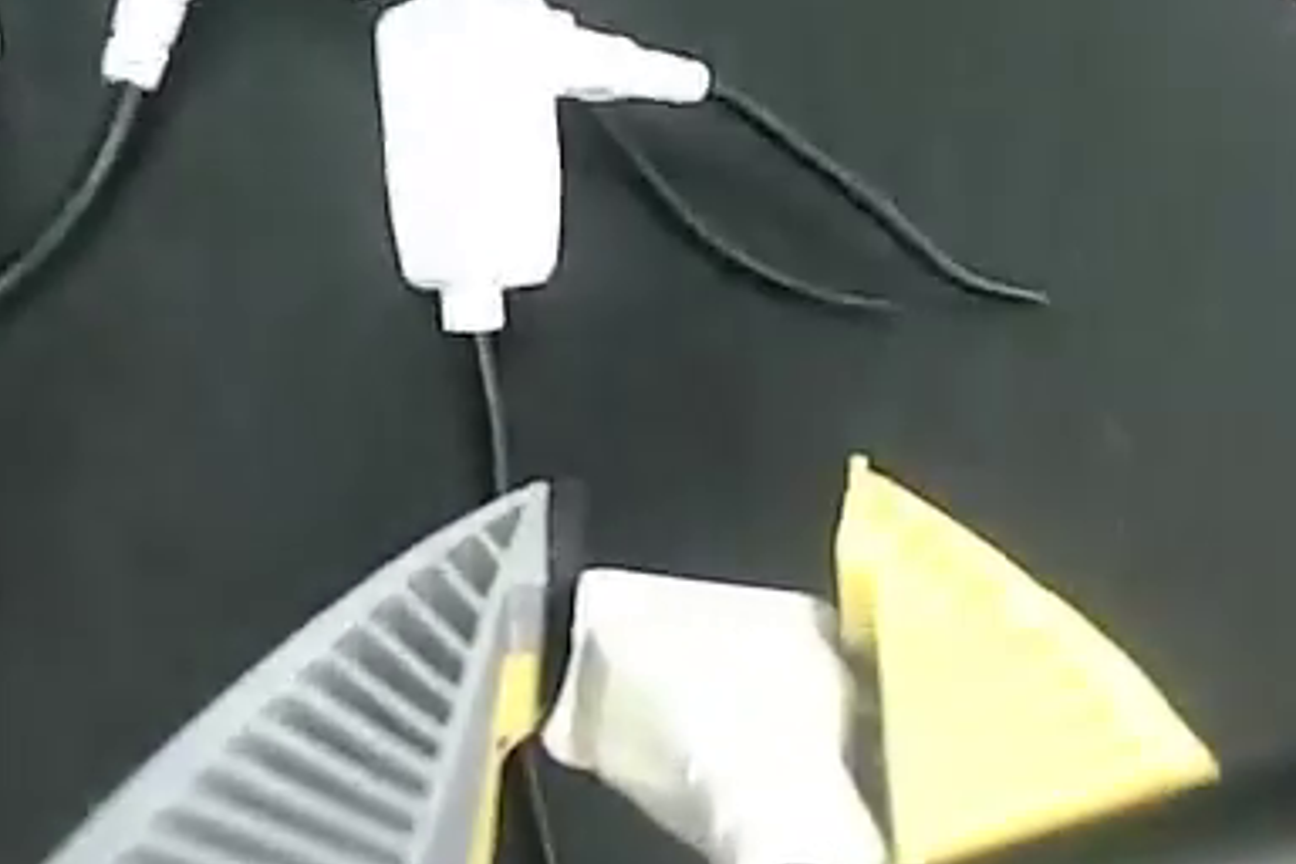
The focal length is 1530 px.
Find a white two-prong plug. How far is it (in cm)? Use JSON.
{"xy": [686, 727], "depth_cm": 10.6}
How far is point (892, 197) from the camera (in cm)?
35.0
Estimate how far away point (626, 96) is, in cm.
28.7
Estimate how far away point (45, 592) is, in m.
0.231
